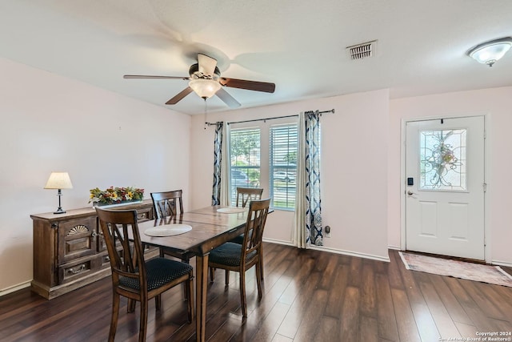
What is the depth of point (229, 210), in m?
2.855
